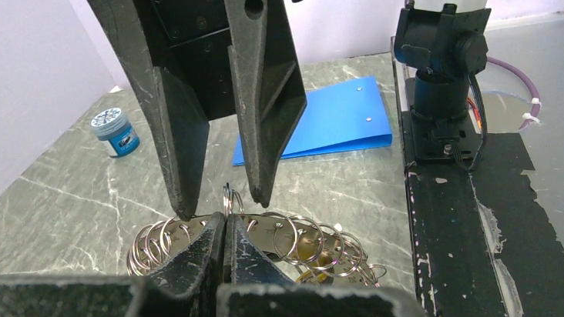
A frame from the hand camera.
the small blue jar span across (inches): 2.4
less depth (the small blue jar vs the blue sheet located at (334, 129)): blue sheet
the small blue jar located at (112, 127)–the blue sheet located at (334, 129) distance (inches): 14.8
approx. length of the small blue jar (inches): 3.4
